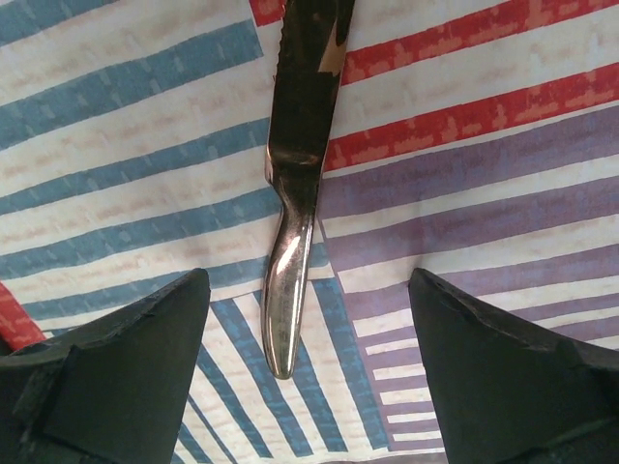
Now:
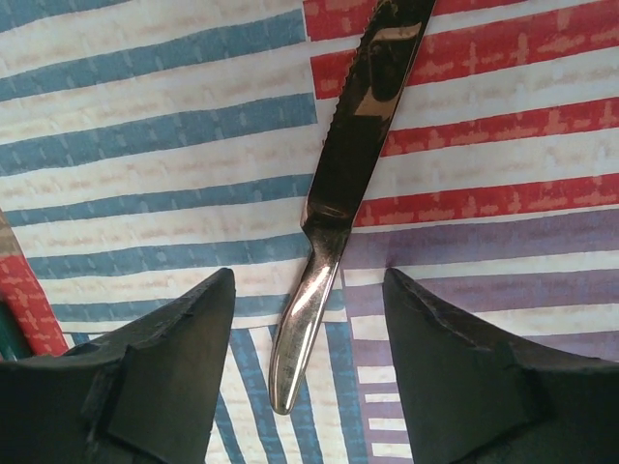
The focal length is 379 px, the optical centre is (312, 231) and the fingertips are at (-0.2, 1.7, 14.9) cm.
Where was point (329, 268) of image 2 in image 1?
[305, 221]
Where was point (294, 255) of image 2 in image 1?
[265, 213]
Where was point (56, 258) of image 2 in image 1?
[13, 255]
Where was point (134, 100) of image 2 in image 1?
[49, 59]
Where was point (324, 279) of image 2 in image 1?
[302, 234]
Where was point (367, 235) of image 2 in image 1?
[340, 178]
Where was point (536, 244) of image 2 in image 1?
[527, 160]
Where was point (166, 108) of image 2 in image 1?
[89, 65]
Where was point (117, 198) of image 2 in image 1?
[61, 179]
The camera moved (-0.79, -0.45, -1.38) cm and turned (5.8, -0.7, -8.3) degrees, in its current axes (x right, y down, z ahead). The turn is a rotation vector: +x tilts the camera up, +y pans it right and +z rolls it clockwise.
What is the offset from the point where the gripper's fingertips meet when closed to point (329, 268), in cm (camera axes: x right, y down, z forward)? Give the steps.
Same point in image 1: (305, 221)
Lens distortion: small
Without the rotation = (305, 221) rotated by (-5.8, 0.7, 8.3) degrees = (308, 259)
Shift in x = 308 - 329 = -21 px
Pixels from centre = 308 - 312 = -4 px
Depth = (focal length × move right - pixels from centre × move ahead) / shift = (379 × (-0.79) - (-4) × (-1.38)) / (-21) = (-299.41 - 5.52) / (-21) = -304.93 / (-21) = 14.5 cm
Right of the camera = (x - centre x) × depth / focal length = (329 - 312) × 14.5 / 379 = 0.7 cm
Down from the camera = (y - centre y) × depth / focal length = (268 - 231) × 14.5 / 379 = 1.4 cm
From the fingertips = (right, down, depth) - fingertips = (0.7, 1.4, 14.5) - (-0.2, 1.7, 14.9) = (0.9, -0.3, -0.4) cm
Between the fingers? yes
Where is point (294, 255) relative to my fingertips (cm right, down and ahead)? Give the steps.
Same point in image 1: (265, 213)
Lens distortion: small
Without the rotation = (265, 213) rotated by (-5.8, 0.7, 8.3) degrees = (270, 245)
Shift in x = 270 - 294 = -24 px
Pixels from centre = 270 - 312 = -42 px
Depth = (focal length × move right - pixels from centre × move ahead) / shift = (379 × (-0.79) - (-42) × (-1.38)) / (-24) = (-299.41 - 57.96) / (-24) = -357.37 / (-24) = 14.9 cm
Right of the camera = (x - centre x) × depth / focal length = (294 - 312) × 14.9 / 379 = -0.7 cm
Down from the camera = (y - centre y) × depth / focal length = (255 - 231) × 14.9 / 379 = 0.9 cm
From the fingertips = (right, down, depth) - fingertips = (-0.7, 0.9, 14.9) - (-0.2, 1.7, 14.9) = (-0.5, -0.8, 0.0) cm
Between the fingers? maybe
